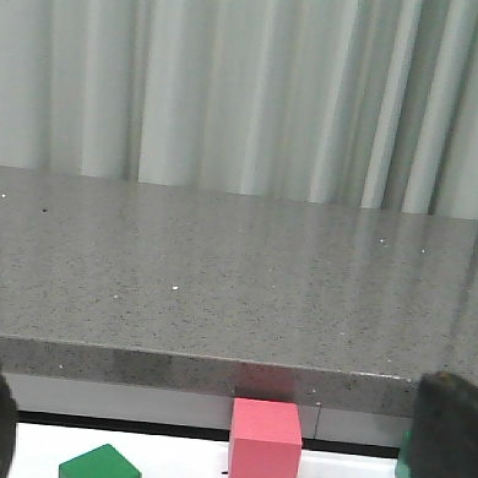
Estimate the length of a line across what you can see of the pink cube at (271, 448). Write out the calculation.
True span: about 6.1 cm
Edge pixels: (229, 445), (300, 451)
Apparent span = sqrt((300 - 229)^2 + (451 - 445)^2) = 71 px
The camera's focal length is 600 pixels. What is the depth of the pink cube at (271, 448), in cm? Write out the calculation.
Distance from the camera = focal length * true span / apparent span = 600 * 6.1 / 71 = 51.5 cm
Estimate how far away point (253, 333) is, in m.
0.619
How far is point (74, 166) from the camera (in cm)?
116.6
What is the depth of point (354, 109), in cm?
112.5
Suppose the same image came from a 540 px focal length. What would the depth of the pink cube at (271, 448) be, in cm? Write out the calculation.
Distance from the camera = focal length * true span / apparent span = 540 * 6.1 / 71 = 46.4 cm
